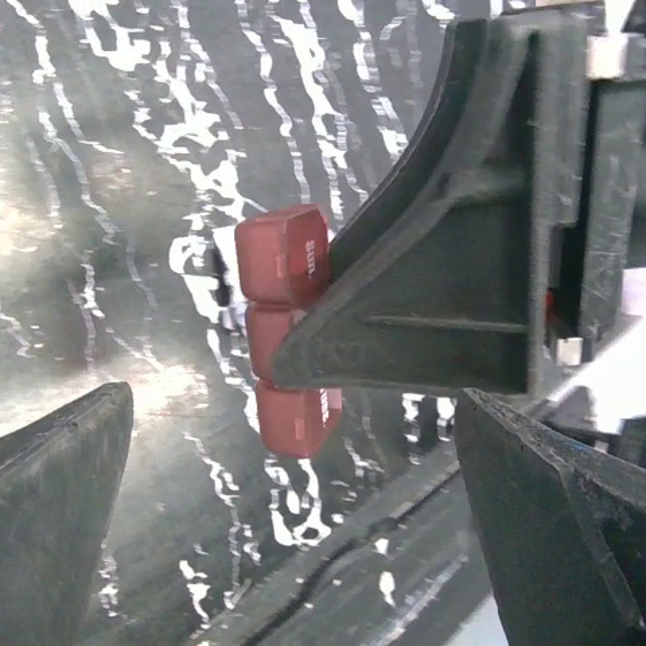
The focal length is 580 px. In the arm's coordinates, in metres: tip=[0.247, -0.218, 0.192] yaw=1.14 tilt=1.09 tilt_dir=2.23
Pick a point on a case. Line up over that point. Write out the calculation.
Case: at (283, 263)
Where the gripper would land: (51, 371)
Offset right in the image ~ 0.019 m
Offset up in the image ~ 0.038 m
Image right, in the arm's axes = (cos(yaw), sin(yaw)) = (cos(1.14), sin(1.14)) = (0.418, 0.909)
Image up, in the arm's axes = (-sin(yaw), cos(yaw)) = (-0.909, 0.418)
Move = offset right * image right + offset up * image up = 0.019 * (0.418, 0.909) + 0.038 * (-0.909, 0.418) = (-0.027, 0.033) m
Goal = tip + move = (0.247, -0.218) + (-0.027, 0.033) = (0.220, -0.185) m
Distance to move = sqrt((-0.027)**2 + 0.033**2) = 0.043 m
Lined up already (within 0.02 m)? 0.043 >= 0.02, so no
